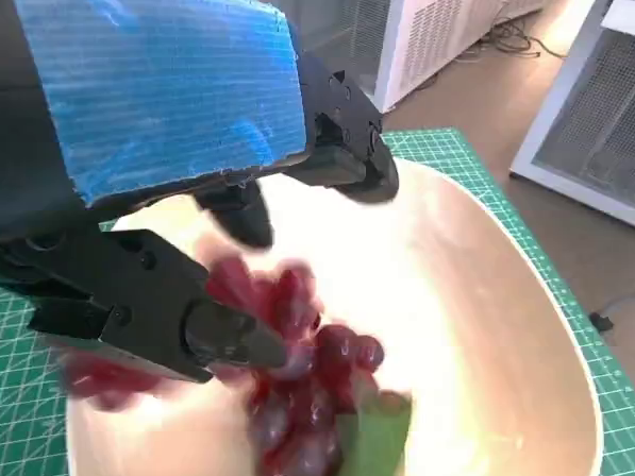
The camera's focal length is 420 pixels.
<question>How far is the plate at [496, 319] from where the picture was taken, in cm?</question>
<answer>24.3 cm from the camera.</answer>
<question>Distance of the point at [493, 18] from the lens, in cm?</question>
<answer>The camera is 232.1 cm from the point at [493, 18].</answer>
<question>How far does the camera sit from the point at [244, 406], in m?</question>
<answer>0.215 m from the camera.</answer>
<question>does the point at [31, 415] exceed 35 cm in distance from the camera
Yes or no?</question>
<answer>no</answer>
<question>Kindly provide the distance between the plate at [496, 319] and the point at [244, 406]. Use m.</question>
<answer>Looks like 0.151 m.</answer>
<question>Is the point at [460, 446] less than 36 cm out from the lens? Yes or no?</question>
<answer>yes</answer>
